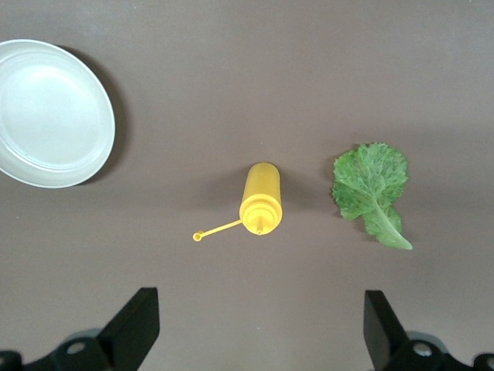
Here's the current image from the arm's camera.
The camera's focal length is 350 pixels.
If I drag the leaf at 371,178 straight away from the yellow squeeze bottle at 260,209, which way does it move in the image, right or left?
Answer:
Right
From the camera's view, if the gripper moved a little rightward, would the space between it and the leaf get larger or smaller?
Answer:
Smaller
